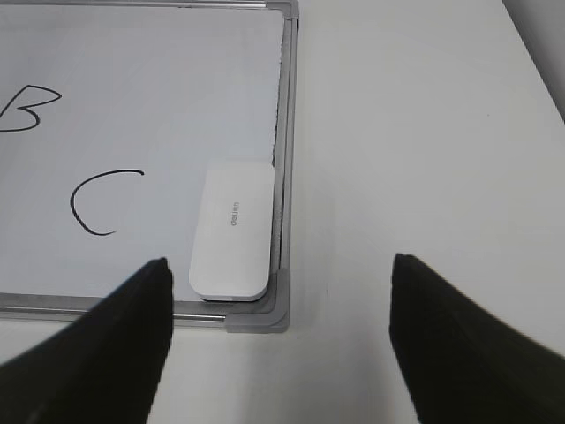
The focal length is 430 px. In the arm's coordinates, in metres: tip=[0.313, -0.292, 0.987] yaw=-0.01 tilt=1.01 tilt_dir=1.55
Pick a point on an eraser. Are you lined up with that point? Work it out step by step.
Eraser: at (233, 230)
Spot straight below the gripper: (269, 402)
Offset right in the image ≈ -0.031 m
Offset up in the image ≈ 0.134 m
Image right, in the arm's axes = (cos(yaw), sin(yaw)) = (cos(-0.01), sin(-0.01)) = (1.000, -0.010)
Image up, in the arm's axes = (-sin(yaw), cos(yaw)) = (0.010, 1.000)
Move = offset right * image right + offset up * image up = -0.031 * (1.000, -0.010) + 0.134 * (0.010, 1.000) = (-0.030, 0.134) m
Target = tip + move = (0.313, -0.292) + (-0.030, 0.134) = (0.283, -0.158) m
Distance to move = sqrt((-0.030)^2 + 0.134^2) = 0.137 m
Lined up (within 0.02 m)? 0.137 >= 0.02, so no
